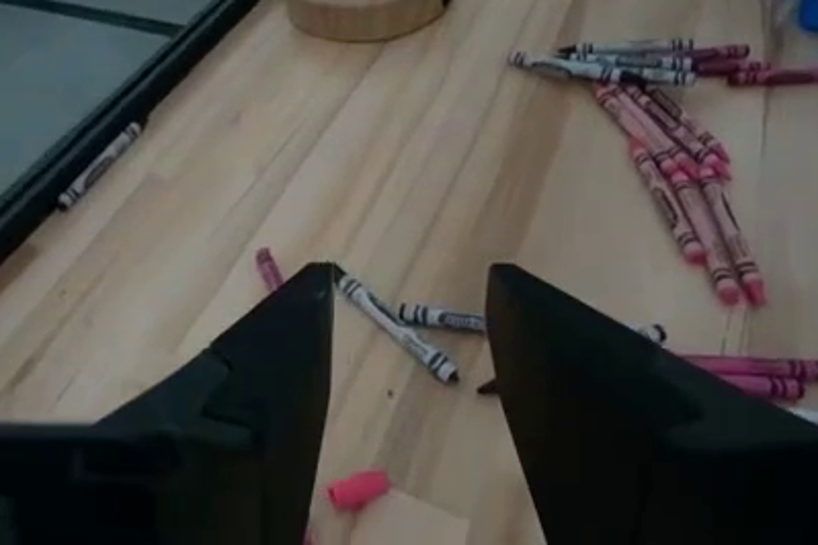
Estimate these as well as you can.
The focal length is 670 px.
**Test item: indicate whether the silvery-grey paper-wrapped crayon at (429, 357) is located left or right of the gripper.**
right

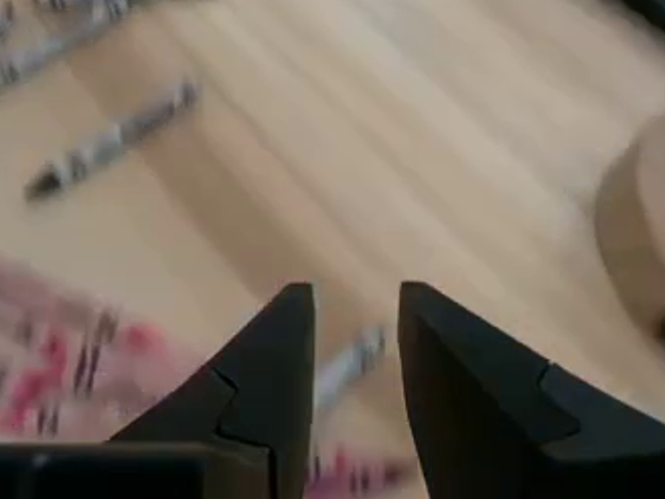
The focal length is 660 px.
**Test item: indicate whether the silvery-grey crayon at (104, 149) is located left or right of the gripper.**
left

